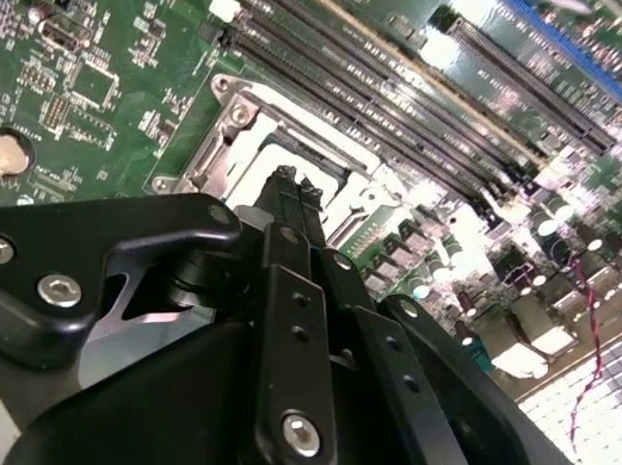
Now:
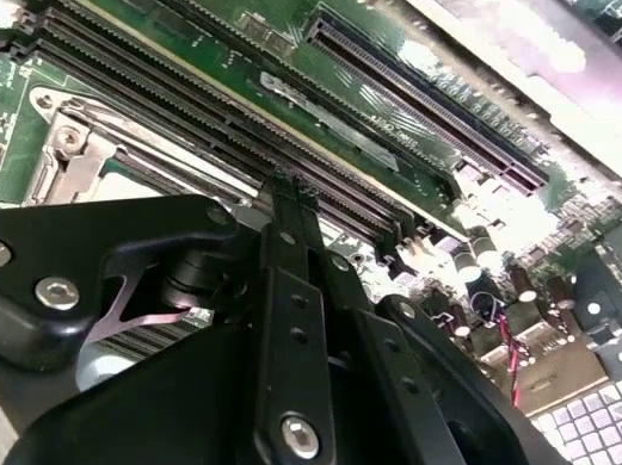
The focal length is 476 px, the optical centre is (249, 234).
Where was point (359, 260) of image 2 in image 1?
[453, 222]
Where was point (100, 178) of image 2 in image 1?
[259, 151]
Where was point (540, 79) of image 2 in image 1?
out of view
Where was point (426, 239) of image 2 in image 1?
[519, 195]
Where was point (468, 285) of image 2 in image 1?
[545, 239]
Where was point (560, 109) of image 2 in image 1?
out of view
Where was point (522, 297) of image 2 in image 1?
[590, 246]
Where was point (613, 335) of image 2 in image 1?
out of view
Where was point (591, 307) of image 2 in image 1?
out of view
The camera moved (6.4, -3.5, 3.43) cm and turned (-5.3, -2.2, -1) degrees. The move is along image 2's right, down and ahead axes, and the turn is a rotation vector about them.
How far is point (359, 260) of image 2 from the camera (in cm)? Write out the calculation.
Same point in image 1: (453, 222)
Lens distortion: small
Corrected for the turn = (453, 222) rotated by (5.3, 2.2, 1) degrees = (477, 181)
Parallax in x = 477 - 359 = 118 px
Pixels from centre = 477 - 249 = 228 px
Depth = (focal length * move right - pixels from centre * move ahead) / parallax = (476 * 6.4 - 228 * 3.43) / 118 = (3046.4 - 782.04) / 118 = 2264.36 / 118 = 19.2 cm
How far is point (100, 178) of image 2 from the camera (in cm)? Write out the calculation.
Same point in image 1: (259, 151)
Lens distortion: small
Corrected for the turn = (259, 151) rotated by (5.3, 2.2, 1) degrees = (280, 105)
Parallax in x = 280 - 100 = 180 px
Pixels from centre = 280 - 249 = 31 px
Depth = (focal length * move right - pixels from centre * move ahead) / parallax = (476 * 6.4 - 31 * 3.43) / 180 = (3046.4 - 106.33) / 180 = 2940.07 / 180 = 16.3 cm
